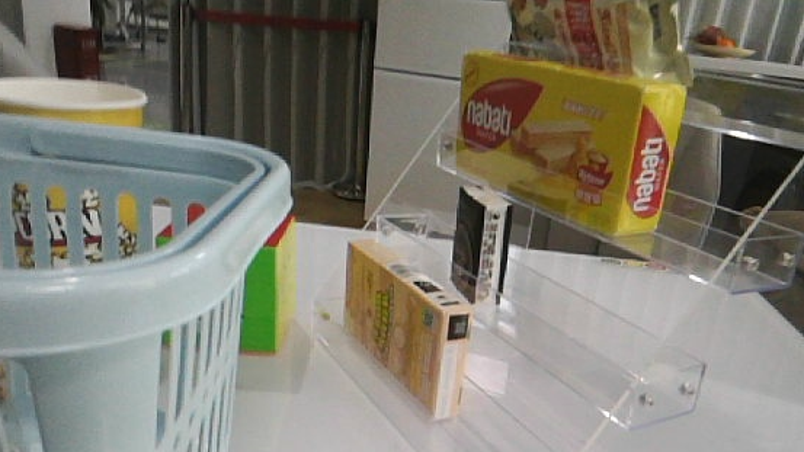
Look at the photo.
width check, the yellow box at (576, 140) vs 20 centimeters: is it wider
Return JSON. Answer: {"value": false}
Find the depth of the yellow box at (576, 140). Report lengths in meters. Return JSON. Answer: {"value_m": 0.470}
